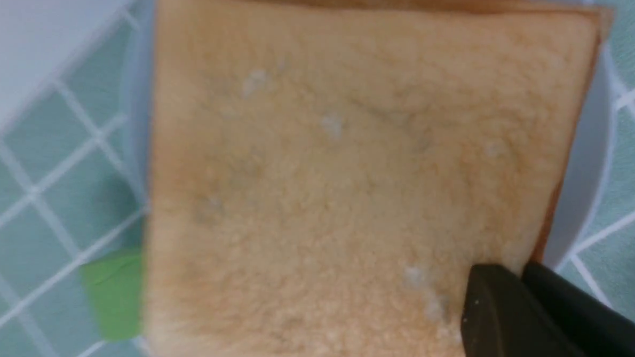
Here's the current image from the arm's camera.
The 3D distance between pixel (119, 28) and pixel (503, 251) comes to eight inches.
The distance from pixel (616, 228) to pixel (233, 49) is seven inches.
distance from pixel (135, 72) to pixel (396, 326) is roughly six inches
The nearer to the camera, of pixel (119, 28) and pixel (616, 228), is pixel (616, 228).
Pixel (245, 267) lies at roughly five inches from the camera.
Of the pair pixel (396, 326) and pixel (135, 72), the one farther out is pixel (135, 72).
Pixel (503, 251) is at a depth of four inches.
